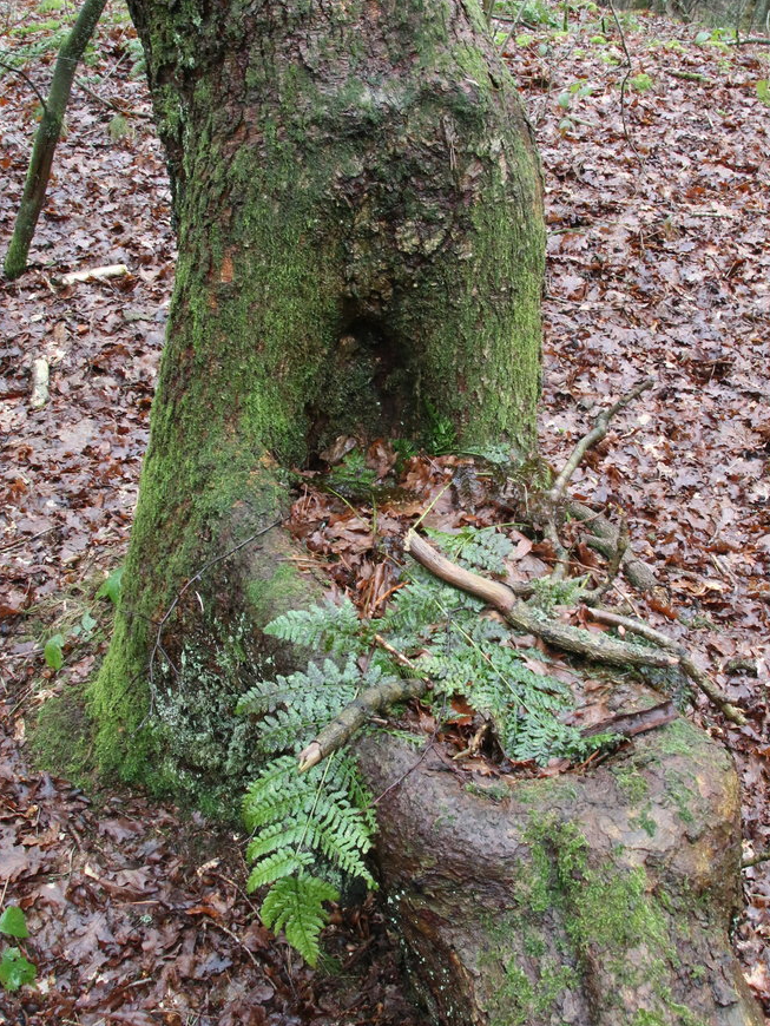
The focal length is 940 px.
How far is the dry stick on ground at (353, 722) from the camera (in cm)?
224.4
